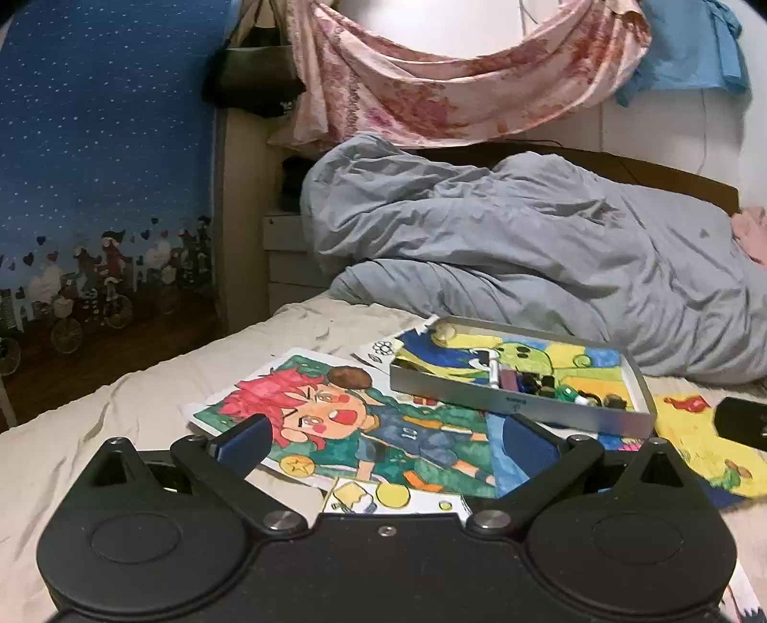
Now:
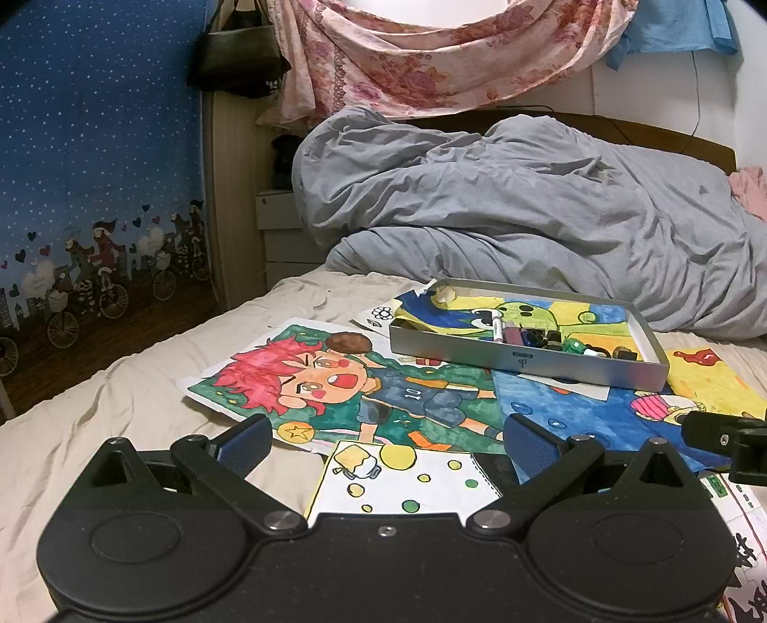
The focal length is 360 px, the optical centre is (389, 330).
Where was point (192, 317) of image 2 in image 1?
[194, 333]
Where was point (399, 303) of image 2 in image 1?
[400, 343]
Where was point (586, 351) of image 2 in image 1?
[577, 398]
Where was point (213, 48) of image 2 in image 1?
[230, 65]
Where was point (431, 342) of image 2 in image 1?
[428, 383]
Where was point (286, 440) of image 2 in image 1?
[288, 473]
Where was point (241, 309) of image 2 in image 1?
[244, 333]
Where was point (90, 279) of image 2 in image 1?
[96, 288]
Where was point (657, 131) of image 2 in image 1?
[663, 169]
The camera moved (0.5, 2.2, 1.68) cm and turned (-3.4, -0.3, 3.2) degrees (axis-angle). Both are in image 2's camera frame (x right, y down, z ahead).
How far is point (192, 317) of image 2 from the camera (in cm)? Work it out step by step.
Same point in image 1: (194, 333)
Lens distortion: too large to triangulate
Depth ≈ 104.2 cm
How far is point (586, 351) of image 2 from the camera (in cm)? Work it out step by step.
Same point in image 1: (577, 398)
Lens distortion: too large to triangulate
Depth ≈ 38.5 cm
